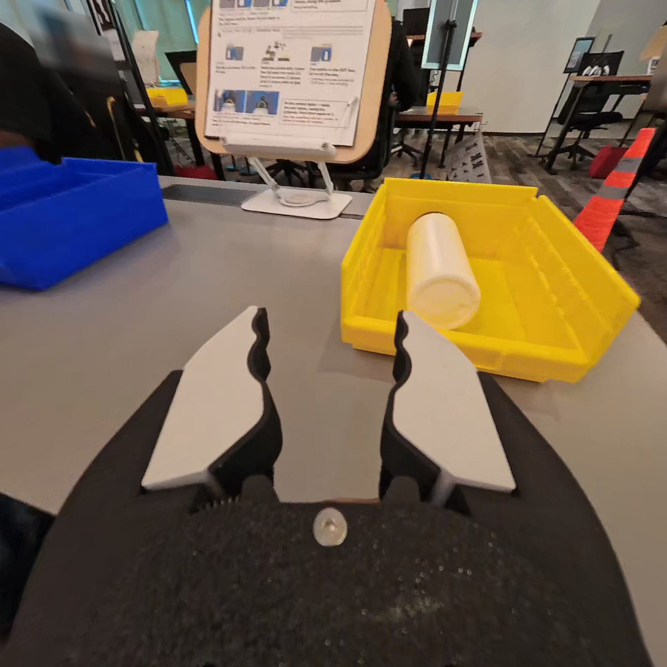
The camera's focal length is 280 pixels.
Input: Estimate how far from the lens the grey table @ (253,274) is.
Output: 41.8 cm
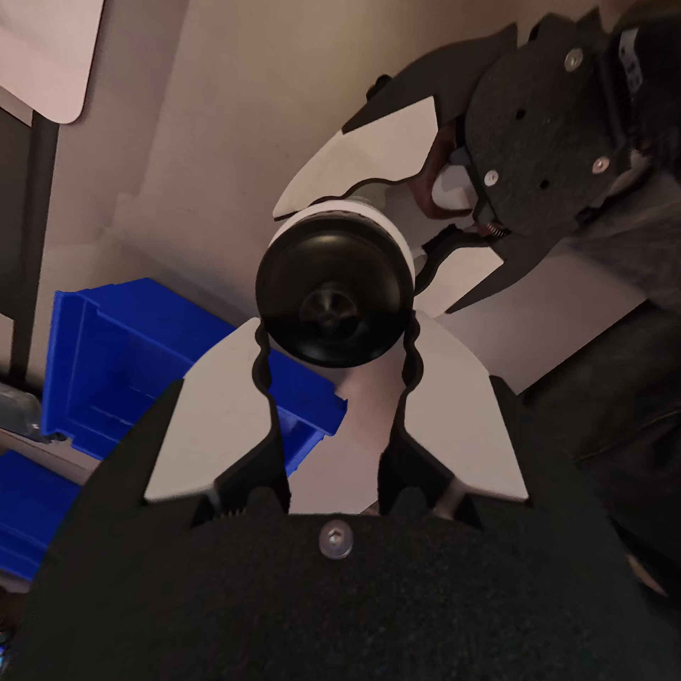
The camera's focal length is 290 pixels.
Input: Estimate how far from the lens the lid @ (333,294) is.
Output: 10.7 cm
